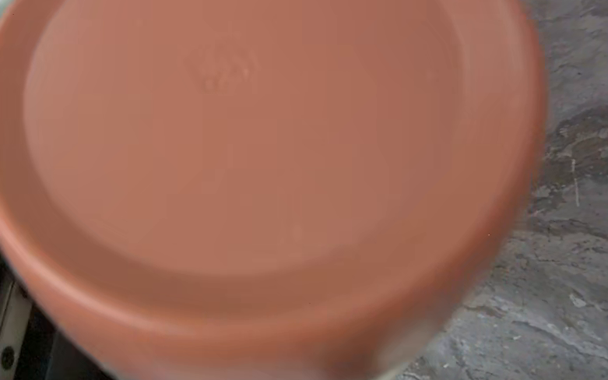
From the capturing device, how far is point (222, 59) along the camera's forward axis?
0.204 ft

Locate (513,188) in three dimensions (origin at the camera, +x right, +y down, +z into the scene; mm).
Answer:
(19, 0, 63)

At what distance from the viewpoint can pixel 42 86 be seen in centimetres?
6.1

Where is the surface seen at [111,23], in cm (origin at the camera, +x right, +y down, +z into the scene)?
(-2.5, -2.1, 6.4)

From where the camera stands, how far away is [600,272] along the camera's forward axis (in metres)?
0.34

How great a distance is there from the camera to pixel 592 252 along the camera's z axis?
349 mm

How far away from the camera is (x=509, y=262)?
1.187ft

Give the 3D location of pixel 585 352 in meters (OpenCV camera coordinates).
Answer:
(0.131, 0.075, 0.333)

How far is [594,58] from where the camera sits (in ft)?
1.28

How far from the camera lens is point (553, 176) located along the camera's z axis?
0.37 m

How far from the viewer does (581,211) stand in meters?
0.36

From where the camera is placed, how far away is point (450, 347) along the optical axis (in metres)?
0.35
